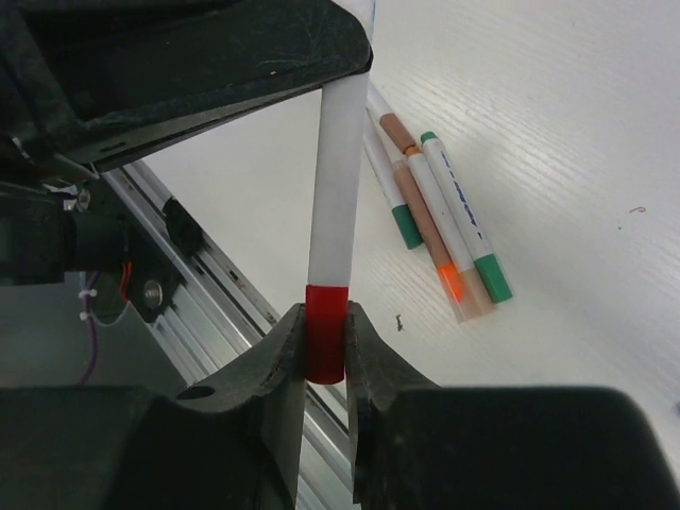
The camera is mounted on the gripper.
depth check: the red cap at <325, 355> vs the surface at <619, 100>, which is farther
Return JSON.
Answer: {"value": "surface at <619, 100>"}
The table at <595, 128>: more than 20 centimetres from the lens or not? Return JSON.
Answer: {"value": true}
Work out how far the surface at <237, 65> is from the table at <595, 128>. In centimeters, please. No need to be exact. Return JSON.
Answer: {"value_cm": 22}
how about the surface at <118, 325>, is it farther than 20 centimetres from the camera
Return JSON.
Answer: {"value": true}
